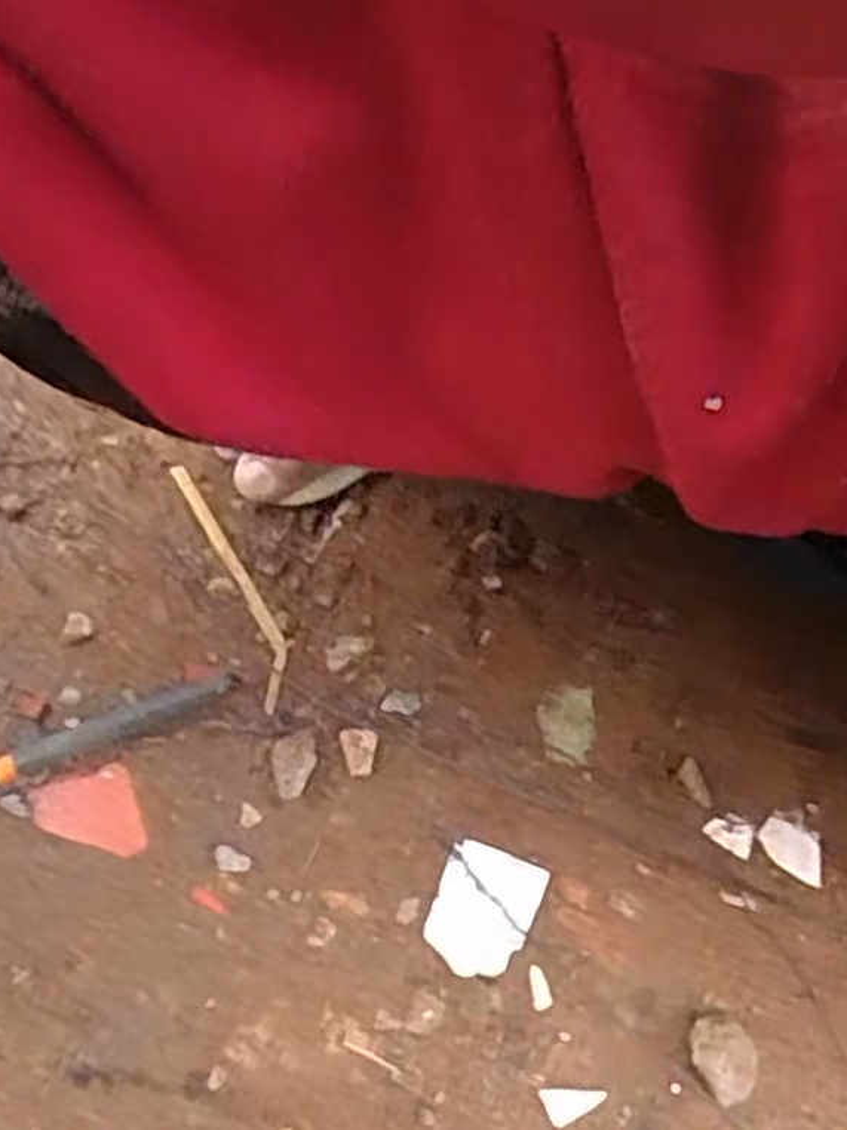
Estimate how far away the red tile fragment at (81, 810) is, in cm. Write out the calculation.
Opposite edges: (33, 822), (136, 794)
Physical span: about 5.4 cm
Span in the image = sqrt((136 - 33)^2 + (822 - 794)^2) = 107 px
Focal length: about 1130 px
Distance = focal length * physical span / span in the image = 1130 * 5.4 / 107 = 57.0 cm
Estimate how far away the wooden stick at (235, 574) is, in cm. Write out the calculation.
Opposite edges: (175, 464), (274, 712)
Physical span: about 14.4 cm
Span in the image = sqrt((274 - 175)^2 + (712 - 464)^2) = 267 px
Distance = focal length * physical span / span in the image = 1130 * 14.4 / 267 = 60.9 cm
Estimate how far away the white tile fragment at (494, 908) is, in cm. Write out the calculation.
Opposite edges: (506, 852), (455, 975)
Physical span: about 6.7 cm
Span in the image = sqrt((506 - 455)^2 + (975 - 852)^2) = 133 px
Distance = focal length * physical span / span in the image = 1130 * 6.7 / 133 = 56.9 cm
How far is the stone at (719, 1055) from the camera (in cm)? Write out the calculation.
Opposite edges: (723, 1014), (723, 1108)
Physical span: about 4.4 cm
Span in the image = 1108 - 1014 = 94 px
Distance = focal length * physical span / span in the image = 1130 * 4.4 / 94 = 52.9 cm
